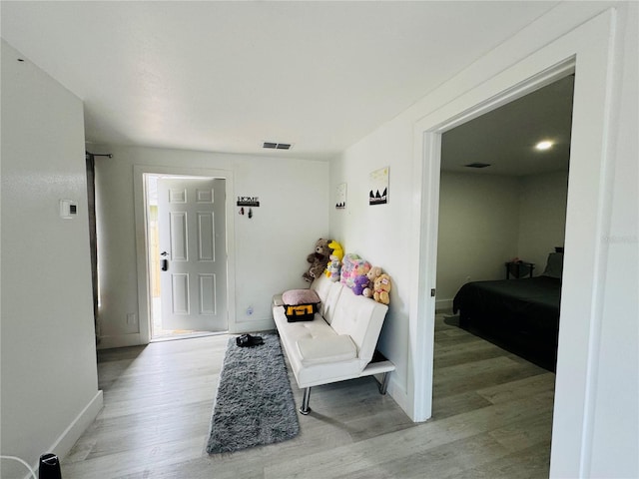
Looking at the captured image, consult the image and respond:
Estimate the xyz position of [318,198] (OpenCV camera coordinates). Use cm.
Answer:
(-2, -57, 380)

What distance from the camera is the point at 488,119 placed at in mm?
2324

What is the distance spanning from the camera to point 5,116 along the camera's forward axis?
1312 mm

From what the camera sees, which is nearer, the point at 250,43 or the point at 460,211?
the point at 250,43

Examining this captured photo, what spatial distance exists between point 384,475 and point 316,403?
0.75 meters

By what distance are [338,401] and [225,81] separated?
8.06ft

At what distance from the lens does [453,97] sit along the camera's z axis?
163 cm

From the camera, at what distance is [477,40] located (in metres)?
1.30

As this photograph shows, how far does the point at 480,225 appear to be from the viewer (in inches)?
192

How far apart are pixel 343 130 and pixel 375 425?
2422mm

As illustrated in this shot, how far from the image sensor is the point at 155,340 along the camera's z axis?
3.33 m

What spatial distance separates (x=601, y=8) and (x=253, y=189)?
3.16 meters

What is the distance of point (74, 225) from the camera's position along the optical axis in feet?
5.98

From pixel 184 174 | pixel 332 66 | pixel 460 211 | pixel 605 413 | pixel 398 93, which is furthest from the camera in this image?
pixel 460 211

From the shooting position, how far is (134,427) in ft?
6.38

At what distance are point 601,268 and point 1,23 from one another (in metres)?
2.61

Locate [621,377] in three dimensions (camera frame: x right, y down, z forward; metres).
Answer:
(1.05, 0.48, 0.95)

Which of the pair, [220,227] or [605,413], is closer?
[605,413]

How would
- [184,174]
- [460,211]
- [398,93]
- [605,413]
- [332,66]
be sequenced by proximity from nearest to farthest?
[605,413] → [332,66] → [398,93] → [184,174] → [460,211]

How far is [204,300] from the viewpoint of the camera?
3.62 metres

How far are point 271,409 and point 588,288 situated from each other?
206 centimetres

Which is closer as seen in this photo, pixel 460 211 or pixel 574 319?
pixel 574 319

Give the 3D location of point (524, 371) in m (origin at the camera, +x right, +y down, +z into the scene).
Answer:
(1.99, 1.28, 2.66)
